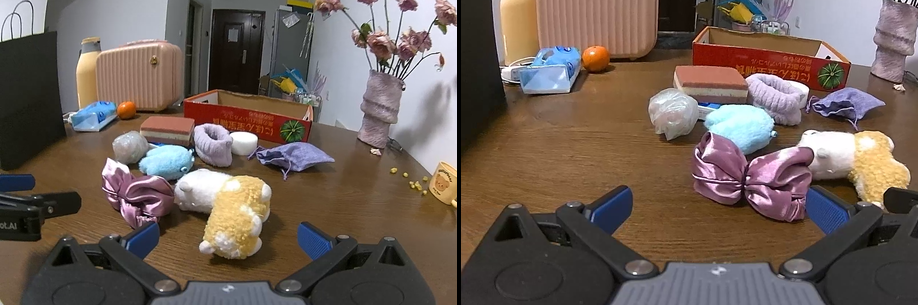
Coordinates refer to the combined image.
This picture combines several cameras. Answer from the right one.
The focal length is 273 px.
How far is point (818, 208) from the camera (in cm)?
12.3
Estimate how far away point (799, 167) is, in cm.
23.4
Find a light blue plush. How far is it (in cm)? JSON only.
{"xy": [739, 127], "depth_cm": 31.4}
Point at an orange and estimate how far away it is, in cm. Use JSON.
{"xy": [596, 58], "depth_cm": 52.1}
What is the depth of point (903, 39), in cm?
61.5
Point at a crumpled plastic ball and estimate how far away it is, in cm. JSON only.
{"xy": [672, 112], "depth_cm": 31.3}
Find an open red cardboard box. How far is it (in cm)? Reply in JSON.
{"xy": [768, 56], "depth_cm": 51.4}
